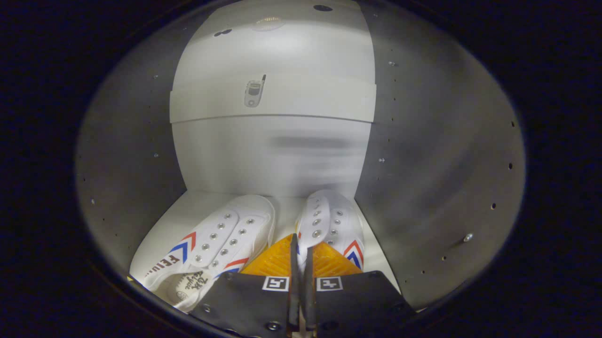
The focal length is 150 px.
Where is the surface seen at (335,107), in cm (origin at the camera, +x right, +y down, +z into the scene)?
(4.3, -11.0, 19.8)

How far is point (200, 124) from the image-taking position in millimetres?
193

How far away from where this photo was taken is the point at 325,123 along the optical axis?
21.0 centimetres

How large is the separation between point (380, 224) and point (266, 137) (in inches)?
8.56

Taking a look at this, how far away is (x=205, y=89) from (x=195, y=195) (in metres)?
0.220

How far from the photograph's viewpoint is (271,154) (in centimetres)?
22.9

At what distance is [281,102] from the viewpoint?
0.190 m

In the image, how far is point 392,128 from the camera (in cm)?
16.4

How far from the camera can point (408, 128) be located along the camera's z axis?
133 mm

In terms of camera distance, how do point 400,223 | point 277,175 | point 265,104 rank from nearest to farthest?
point 400,223 < point 265,104 < point 277,175

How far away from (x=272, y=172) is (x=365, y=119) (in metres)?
0.175

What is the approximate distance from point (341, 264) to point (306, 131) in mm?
193

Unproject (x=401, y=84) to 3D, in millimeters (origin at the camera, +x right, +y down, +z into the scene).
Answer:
(115, -124, 124)

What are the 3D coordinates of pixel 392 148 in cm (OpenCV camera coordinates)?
(10.9, -3.9, 16.7)

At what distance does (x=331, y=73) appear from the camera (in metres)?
0.171

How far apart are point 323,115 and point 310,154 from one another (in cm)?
7.1

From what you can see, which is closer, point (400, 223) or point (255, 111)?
point (400, 223)

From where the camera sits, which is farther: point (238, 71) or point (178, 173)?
point (178, 173)

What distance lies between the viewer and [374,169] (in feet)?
0.697

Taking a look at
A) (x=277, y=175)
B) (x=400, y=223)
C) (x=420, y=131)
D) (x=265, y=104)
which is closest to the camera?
(x=420, y=131)

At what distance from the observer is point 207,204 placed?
22.5 centimetres

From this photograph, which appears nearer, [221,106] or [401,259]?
[401,259]

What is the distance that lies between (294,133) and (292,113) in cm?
3.3
